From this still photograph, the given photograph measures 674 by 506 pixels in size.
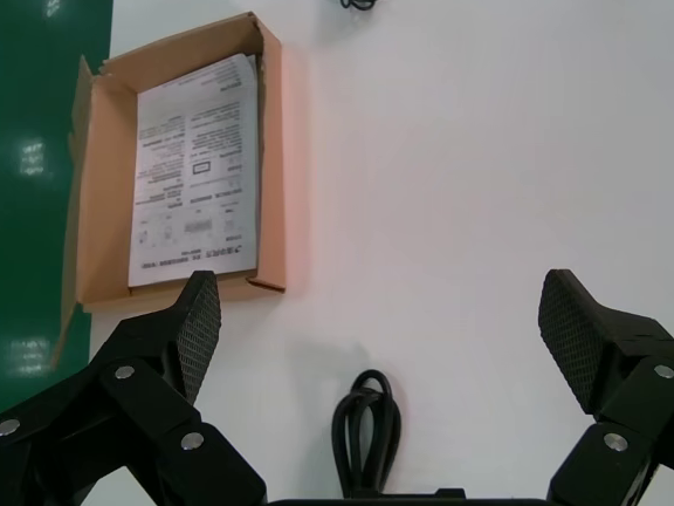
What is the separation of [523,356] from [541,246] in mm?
77

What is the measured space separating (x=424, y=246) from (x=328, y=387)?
0.13 meters

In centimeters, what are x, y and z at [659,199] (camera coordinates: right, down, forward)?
(21.3, -3.5, 32.8)

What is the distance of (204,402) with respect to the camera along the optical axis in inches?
16.86

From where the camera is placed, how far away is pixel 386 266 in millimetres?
391

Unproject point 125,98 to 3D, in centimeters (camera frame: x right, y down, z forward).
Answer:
(-20.4, -14.9, 49.6)

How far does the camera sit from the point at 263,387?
0.41 meters

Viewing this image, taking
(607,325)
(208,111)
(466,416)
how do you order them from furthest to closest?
1. (208,111)
2. (466,416)
3. (607,325)

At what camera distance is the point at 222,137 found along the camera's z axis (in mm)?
464

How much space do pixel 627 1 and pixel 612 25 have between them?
2.0 cm

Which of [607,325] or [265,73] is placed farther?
[265,73]

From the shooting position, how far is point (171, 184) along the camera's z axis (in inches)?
18.68

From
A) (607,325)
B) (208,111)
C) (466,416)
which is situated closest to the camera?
(607,325)

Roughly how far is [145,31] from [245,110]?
0.18 metres

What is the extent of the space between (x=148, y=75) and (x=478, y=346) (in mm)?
392

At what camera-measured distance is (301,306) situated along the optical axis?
41.1cm

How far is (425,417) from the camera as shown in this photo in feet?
1.17

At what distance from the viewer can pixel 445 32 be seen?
409mm

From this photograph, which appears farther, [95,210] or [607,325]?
[95,210]

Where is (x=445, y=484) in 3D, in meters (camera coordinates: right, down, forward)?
(0.074, 0.157, 0.343)

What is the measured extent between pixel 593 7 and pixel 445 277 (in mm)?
227

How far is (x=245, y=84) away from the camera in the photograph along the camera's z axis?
0.47 m

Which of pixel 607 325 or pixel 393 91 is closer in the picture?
pixel 607 325
